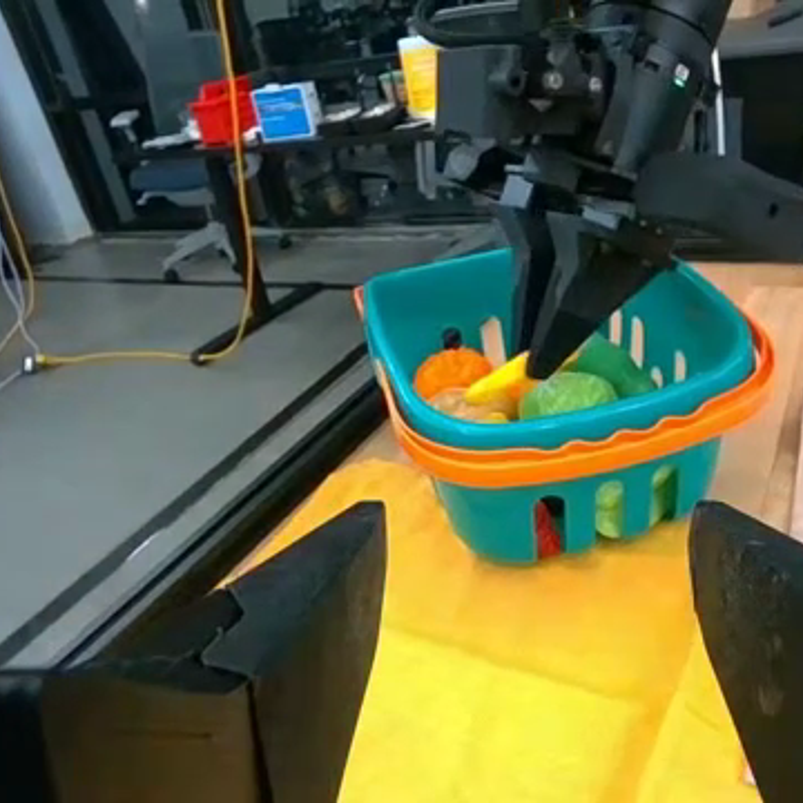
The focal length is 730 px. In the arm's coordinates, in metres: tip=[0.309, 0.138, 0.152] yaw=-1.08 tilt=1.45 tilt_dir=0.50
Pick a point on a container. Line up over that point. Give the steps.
Container: at (525, 482)
Where the gripper would land: below the picture
Error right in the picture ≈ -0.004 m
Error up in the picture ≈ 0.146 m
Picture right, in the arm's axes = (cos(yaw), sin(yaw)) = (cos(-1.08), sin(-1.08)) = (0.471, -0.882)
Picture up, in the arm's axes = (-sin(yaw), cos(yaw)) = (0.882, 0.471)
Move = error right × picture right + error up × picture up = -0.004 × (0.471, -0.882) + 0.146 × (0.882, 0.471) = (0.127, 0.072) m
Target = tip + move = (0.309, 0.138) + (0.127, 0.072) = (0.436, 0.210) m
Length of the move = √(0.127² + 0.072²) = 0.146 m
Lined up before moving (within 0.02 m)? 0.146 ≥ 0.02, so no
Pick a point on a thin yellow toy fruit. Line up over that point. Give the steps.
Thin yellow toy fruit: at (505, 373)
Where the gripper would land: below the picture
Error right in the picture ≈ -0.007 m
Error up in the picture ≈ 0.253 m
Picture right, in the arm's axes = (cos(yaw), sin(yaw)) = (cos(-1.08), sin(-1.08)) = (0.471, -0.882)
Picture up, in the arm's axes = (-sin(yaw), cos(yaw)) = (0.882, 0.471)
Move = error right × picture right + error up × picture up = -0.007 × (0.471, -0.882) + 0.253 × (0.882, 0.471) = (0.220, 0.125) m
Target = tip + move = (0.309, 0.138) + (0.220, 0.125) = (0.529, 0.263) m
Length of the move = √(0.220² + 0.125²) = 0.253 m
Lined up before moving (within 0.02 m)? 0.253 ≥ 0.02, so no
